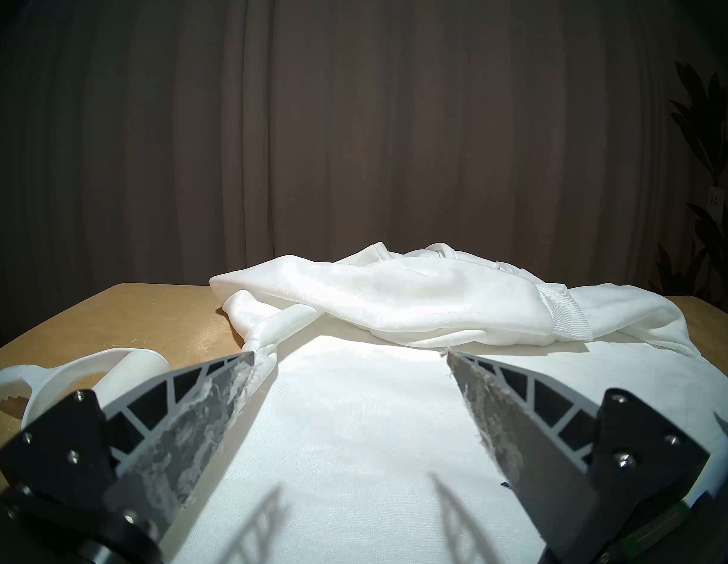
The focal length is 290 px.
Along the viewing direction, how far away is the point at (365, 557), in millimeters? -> Depth: 116 mm.
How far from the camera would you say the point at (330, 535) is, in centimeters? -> Looks like 12.6 cm.
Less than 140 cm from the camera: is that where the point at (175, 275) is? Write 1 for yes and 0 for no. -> 1
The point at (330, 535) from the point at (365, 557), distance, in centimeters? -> roughly 2.0 cm
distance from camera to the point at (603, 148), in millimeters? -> 911 mm from the camera.
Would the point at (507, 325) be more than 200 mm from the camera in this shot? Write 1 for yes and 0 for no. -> 1
